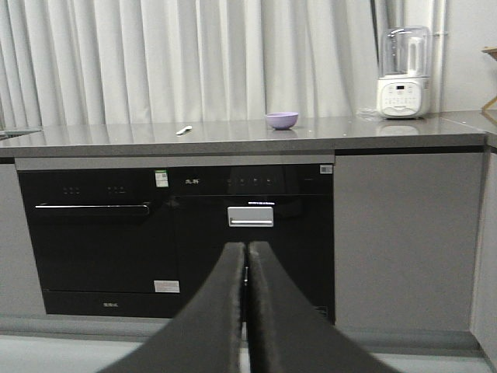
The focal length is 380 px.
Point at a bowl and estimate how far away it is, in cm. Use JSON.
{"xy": [280, 120], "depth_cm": 146.7}
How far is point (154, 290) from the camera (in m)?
1.521
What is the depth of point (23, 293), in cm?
160.2
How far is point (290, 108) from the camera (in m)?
1.884
